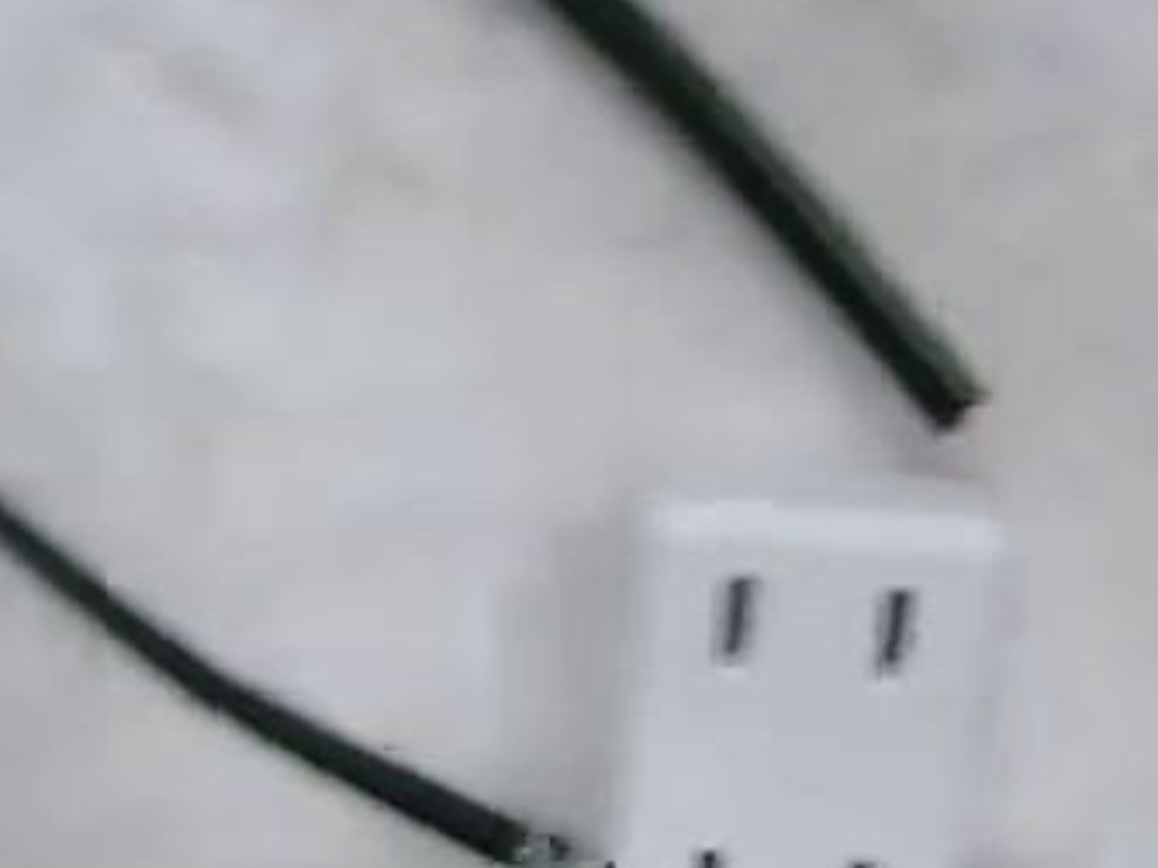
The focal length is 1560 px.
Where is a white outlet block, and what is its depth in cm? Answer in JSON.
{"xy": [803, 814], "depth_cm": 13.1}
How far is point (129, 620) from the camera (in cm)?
14.3
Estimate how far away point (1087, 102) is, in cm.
12.3
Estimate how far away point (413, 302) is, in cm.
13.2
